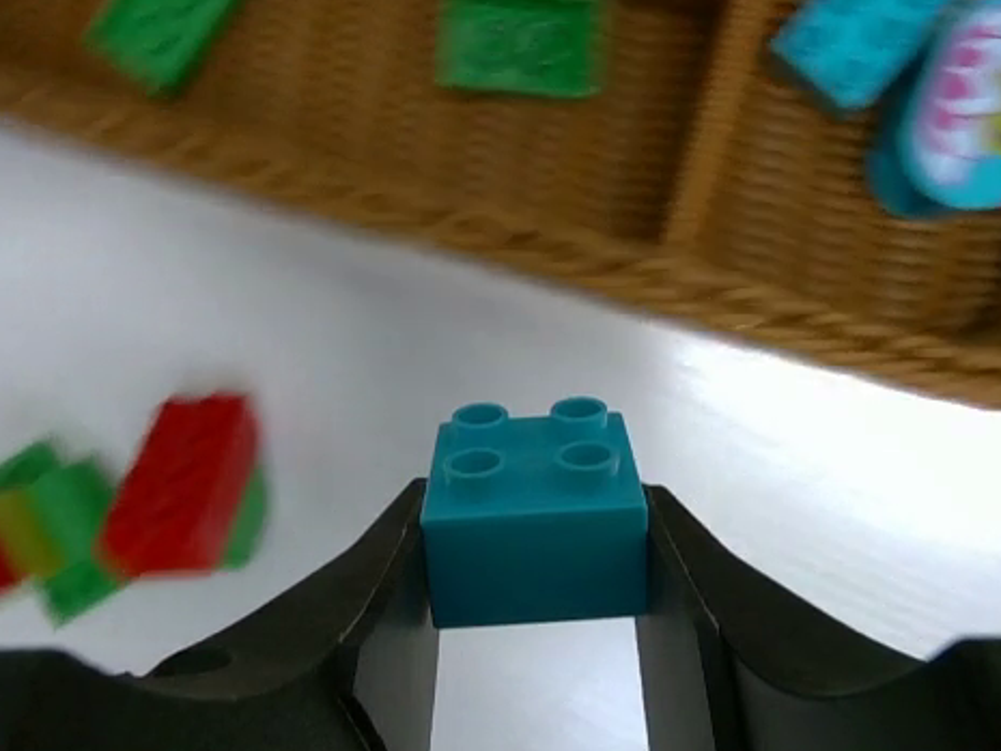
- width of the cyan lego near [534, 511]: 3.2 centimeters.
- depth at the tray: 23.4 centimeters.
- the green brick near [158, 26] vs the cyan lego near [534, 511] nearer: The cyan lego.
